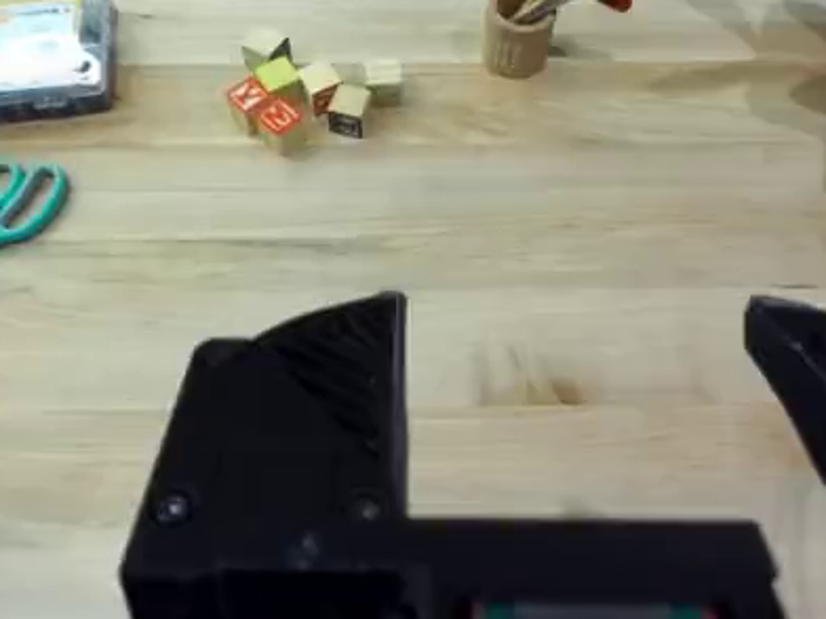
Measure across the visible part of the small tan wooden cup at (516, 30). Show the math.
True span ~ 5.7 cm
Endpoints: (485, 30), (553, 30)
Span in pixels = 553 - 485 = 68 px
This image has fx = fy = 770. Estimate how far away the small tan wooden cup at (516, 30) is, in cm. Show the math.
Distance from the camera = focal length * true span / span in pixels = 770 * 5.7 / 68 = 64.5 cm
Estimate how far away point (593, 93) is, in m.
0.68
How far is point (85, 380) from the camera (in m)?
0.55
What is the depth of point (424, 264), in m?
0.59
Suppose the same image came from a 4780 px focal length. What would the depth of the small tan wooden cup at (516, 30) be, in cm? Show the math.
Distance from the camera = focal length * true span / span in pixels = 4780 * 5.7 / 68 = 400.7 cm
